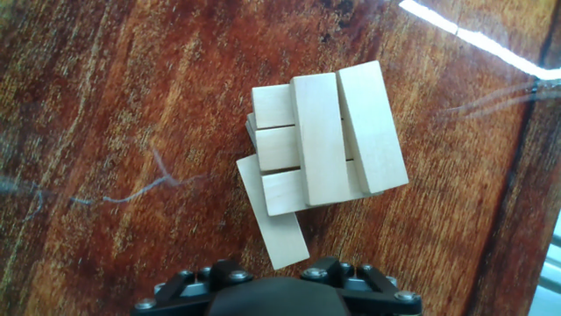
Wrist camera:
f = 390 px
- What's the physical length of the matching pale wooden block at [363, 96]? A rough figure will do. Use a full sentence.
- At its longest, the matching pale wooden block at [363, 96] measures roughly 7 cm.
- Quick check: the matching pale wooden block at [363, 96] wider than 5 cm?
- Nope.
